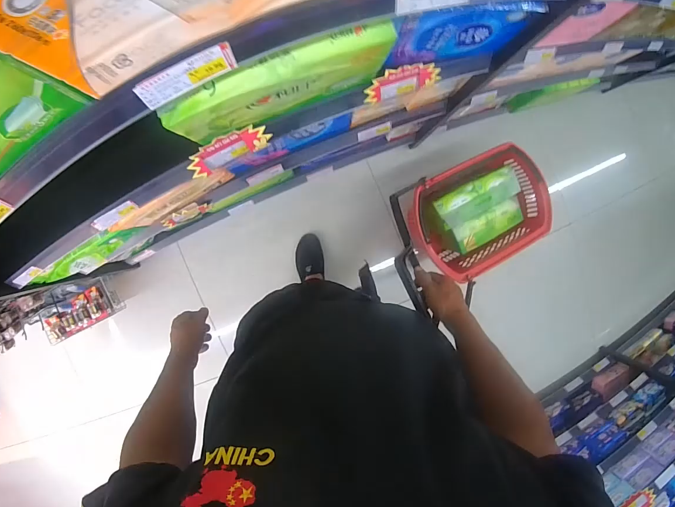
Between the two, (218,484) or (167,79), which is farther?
(167,79)

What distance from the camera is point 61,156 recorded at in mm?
290

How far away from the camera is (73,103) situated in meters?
0.245

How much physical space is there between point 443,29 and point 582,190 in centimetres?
147.3

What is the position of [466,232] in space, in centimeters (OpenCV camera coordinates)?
(41.0, -7.2, 110.1)

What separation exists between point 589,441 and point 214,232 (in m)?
1.643

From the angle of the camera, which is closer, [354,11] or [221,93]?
[354,11]

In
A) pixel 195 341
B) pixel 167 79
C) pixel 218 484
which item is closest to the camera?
pixel 218 484

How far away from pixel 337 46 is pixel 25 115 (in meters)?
0.341

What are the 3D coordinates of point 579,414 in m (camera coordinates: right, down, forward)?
(1.045, 0.647, 1.170)

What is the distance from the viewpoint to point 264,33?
29.0 cm

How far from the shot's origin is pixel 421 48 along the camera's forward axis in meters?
0.515

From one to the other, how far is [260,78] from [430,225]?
90.3 cm

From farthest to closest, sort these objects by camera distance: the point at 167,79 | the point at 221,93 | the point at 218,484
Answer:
the point at 221,93, the point at 167,79, the point at 218,484

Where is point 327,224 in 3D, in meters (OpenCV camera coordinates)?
(-0.038, -0.107, 1.328)

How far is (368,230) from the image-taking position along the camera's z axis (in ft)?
4.607

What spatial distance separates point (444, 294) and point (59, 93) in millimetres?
586

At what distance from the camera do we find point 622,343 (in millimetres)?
1410

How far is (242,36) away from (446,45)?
39.0 centimetres

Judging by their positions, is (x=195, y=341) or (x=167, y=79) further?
(x=195, y=341)

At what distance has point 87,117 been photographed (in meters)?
0.272

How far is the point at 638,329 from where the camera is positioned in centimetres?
144.4

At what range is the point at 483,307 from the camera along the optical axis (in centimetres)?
155.1
